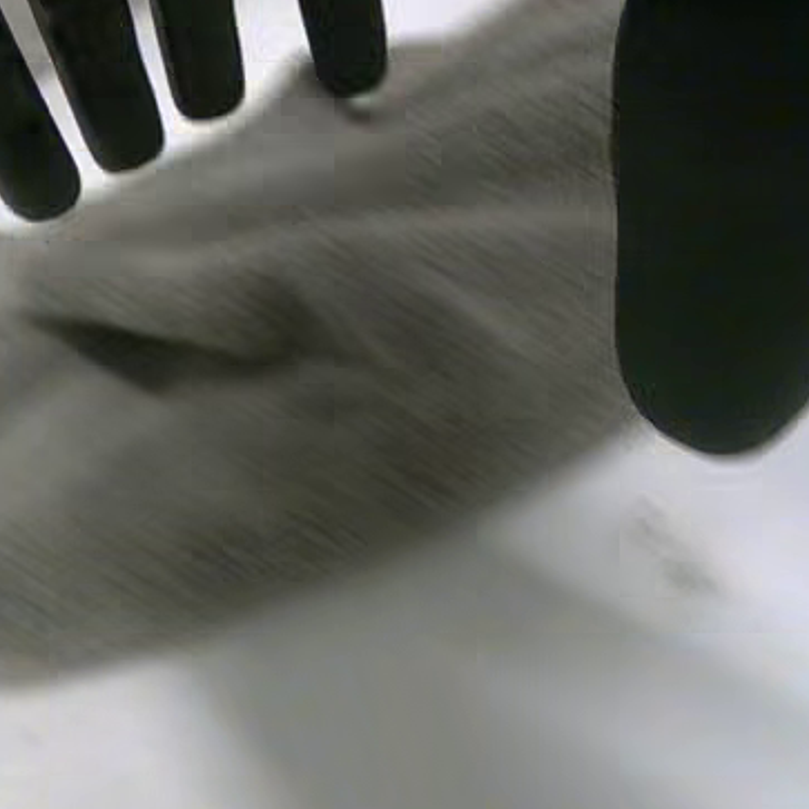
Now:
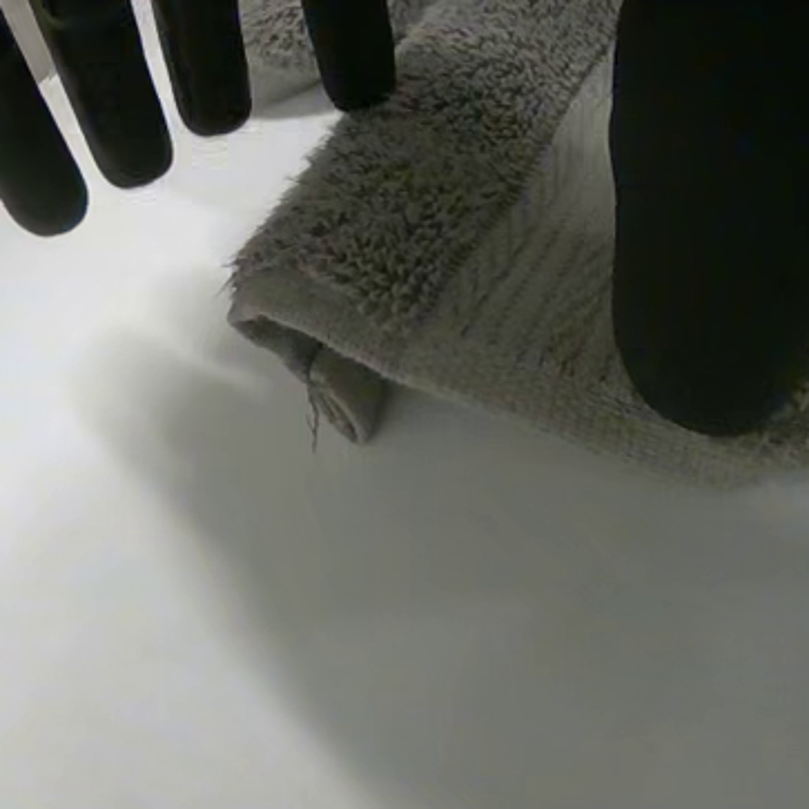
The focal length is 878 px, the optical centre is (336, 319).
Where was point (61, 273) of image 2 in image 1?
out of view
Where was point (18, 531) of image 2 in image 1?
out of view
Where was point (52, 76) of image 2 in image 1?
out of view
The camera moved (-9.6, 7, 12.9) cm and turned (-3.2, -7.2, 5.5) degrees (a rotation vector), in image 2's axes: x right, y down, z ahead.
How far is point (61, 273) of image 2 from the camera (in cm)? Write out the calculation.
Same point in image 1: out of view, so can't triangulate
Estimated depth ~ 38.8 cm
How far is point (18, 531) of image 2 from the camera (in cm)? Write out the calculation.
Same point in image 1: out of view, so can't triangulate
Estimated depth ~ 29.8 cm
